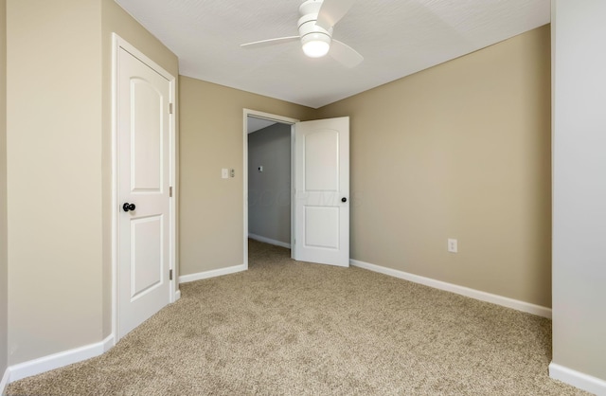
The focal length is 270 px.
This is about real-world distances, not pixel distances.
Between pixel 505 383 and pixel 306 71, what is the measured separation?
111 inches

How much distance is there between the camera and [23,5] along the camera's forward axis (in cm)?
141

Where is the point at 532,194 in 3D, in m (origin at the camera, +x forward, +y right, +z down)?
(2.10, 1.79, -0.03)

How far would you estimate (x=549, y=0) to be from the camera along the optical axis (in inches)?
68.5

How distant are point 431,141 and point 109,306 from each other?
3008 millimetres

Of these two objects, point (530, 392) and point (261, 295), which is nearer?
point (530, 392)

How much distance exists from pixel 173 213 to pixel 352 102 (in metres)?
2.56

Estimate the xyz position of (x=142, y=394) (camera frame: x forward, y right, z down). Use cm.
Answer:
(129, -77, 94)

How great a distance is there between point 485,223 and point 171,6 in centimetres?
294

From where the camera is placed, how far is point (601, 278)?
1.26 metres

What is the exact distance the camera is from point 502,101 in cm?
225

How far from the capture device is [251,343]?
172 centimetres

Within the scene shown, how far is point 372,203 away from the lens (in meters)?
3.32

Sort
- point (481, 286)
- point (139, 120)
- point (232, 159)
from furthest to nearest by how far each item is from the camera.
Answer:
1. point (232, 159)
2. point (481, 286)
3. point (139, 120)

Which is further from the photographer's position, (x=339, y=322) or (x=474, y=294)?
(x=474, y=294)

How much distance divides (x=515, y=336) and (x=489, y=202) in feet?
3.48

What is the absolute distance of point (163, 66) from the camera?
2.26 meters

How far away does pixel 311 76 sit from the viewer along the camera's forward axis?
289 cm

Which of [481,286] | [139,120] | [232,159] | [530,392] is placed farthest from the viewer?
[232,159]

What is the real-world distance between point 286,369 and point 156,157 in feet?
5.88

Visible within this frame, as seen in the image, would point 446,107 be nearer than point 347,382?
No

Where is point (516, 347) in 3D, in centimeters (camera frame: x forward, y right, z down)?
(166, 132, 92)

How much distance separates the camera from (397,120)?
3.04 meters
